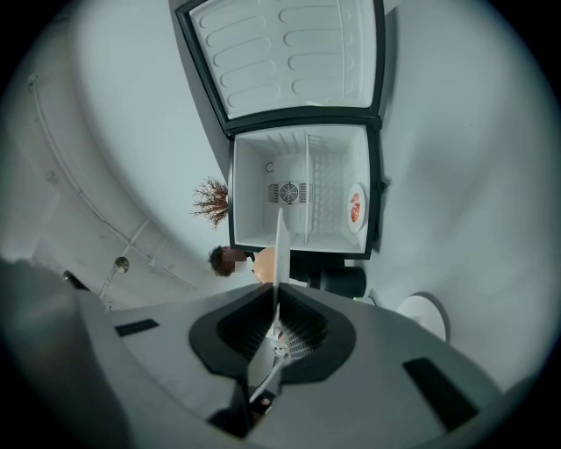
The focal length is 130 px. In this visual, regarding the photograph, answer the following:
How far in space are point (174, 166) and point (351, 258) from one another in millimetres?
1124

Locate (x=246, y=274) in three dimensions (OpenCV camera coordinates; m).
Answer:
(-0.638, 1.049, 2.432)

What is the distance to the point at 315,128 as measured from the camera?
1.125ft

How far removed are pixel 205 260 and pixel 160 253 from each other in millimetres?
747

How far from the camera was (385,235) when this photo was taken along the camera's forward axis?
0.319 metres

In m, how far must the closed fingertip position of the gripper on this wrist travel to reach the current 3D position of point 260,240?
0.354

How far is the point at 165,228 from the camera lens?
59.35 inches

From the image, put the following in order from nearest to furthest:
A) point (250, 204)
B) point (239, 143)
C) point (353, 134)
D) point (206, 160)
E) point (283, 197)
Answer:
point (353, 134)
point (239, 143)
point (250, 204)
point (283, 197)
point (206, 160)

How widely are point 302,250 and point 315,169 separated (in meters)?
0.361

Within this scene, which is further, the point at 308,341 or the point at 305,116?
the point at 305,116

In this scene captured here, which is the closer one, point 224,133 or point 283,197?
point 224,133

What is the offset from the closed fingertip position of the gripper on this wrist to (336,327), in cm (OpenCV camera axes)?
(3.3, -0.4, -5.8)

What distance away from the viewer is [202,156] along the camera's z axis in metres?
0.665

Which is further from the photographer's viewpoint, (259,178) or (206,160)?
(206,160)

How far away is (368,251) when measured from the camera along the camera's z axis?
0.343m

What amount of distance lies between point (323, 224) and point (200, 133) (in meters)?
0.775

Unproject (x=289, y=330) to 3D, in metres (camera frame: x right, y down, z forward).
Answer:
(0.008, 0.084, 0.084)

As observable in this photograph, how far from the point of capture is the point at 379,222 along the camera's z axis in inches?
14.03

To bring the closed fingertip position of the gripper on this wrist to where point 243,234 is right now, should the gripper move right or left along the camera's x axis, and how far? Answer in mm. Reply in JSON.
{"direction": "left", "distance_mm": 125}

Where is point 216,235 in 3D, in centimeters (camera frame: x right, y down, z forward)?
(-67.8, 15.4, 133.2)

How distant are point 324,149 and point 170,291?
3.106 meters

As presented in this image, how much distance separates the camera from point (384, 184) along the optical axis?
0.938 feet

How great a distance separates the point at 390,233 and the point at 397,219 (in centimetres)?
4.7

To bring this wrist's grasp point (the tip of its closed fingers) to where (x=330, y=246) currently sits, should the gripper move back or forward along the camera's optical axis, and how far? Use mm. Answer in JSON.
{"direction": "forward", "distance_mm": 276}

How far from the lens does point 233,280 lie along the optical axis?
243.1 cm

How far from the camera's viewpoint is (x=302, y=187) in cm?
56.5

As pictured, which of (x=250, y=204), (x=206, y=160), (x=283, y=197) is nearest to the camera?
(x=250, y=204)
